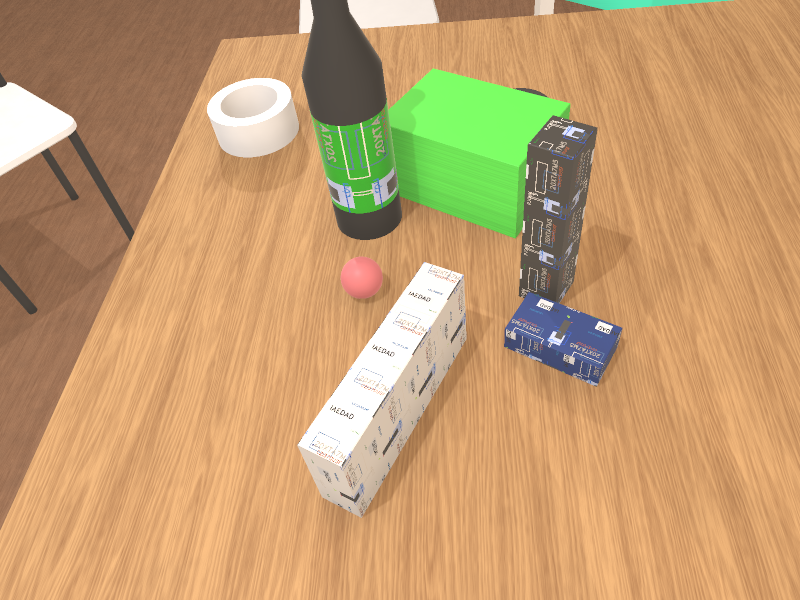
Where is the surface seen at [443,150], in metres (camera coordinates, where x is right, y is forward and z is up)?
(0.045, 0.660, 0.154)

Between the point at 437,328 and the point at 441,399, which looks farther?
the point at 441,399

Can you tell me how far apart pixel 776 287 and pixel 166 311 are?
2.006 feet

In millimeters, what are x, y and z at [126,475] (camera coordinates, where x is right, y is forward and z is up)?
(-238, 555, -152)

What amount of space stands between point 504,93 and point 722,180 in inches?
10.41

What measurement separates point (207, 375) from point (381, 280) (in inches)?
7.58

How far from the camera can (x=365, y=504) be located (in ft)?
1.66

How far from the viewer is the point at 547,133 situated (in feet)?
1.65

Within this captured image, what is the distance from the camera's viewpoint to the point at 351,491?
0.47 m

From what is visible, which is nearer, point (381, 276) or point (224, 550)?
point (224, 550)

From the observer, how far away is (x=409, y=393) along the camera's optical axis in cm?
51.5

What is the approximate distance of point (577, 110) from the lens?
2.719 ft

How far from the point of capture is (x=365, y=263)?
0.63 m

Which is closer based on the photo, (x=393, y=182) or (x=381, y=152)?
(x=381, y=152)

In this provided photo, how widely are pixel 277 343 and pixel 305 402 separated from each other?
0.08 meters

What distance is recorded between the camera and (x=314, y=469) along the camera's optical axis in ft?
1.56

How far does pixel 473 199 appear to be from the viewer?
68.5 centimetres
